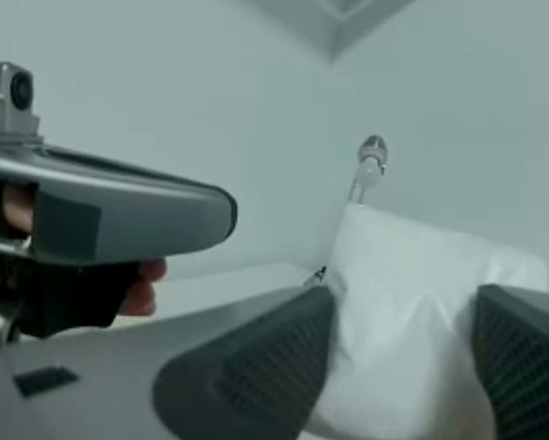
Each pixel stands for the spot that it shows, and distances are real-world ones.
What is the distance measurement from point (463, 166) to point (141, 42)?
0.817 meters

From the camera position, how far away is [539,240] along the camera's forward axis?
0.556 m

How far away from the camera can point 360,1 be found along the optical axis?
0.892 metres

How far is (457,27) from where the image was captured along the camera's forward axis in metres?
0.654

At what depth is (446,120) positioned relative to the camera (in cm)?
70.1

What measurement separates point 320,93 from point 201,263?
633mm

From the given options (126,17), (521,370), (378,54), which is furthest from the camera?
(378,54)

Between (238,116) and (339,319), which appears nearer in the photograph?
(339,319)

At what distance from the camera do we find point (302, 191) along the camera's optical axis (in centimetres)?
103.7

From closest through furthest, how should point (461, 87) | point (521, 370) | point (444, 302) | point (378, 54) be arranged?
point (521, 370) → point (444, 302) → point (461, 87) → point (378, 54)

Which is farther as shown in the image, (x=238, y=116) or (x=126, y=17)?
(x=238, y=116)

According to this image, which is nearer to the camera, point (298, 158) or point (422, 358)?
point (422, 358)

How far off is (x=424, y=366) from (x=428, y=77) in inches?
33.48

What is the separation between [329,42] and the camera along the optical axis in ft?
3.124

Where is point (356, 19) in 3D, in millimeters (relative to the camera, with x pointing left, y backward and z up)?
(-242, -904, 684)

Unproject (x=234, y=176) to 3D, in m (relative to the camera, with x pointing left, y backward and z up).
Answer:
(0.109, -0.869, 0.113)

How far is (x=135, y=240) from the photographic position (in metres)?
0.119

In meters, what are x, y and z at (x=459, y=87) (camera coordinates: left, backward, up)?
(-0.476, -0.669, 0.340)

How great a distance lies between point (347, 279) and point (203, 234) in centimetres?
6.0

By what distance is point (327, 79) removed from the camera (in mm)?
989

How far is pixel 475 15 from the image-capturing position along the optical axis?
61.1 centimetres

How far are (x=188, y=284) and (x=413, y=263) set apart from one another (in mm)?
721

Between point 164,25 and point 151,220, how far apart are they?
0.704 m
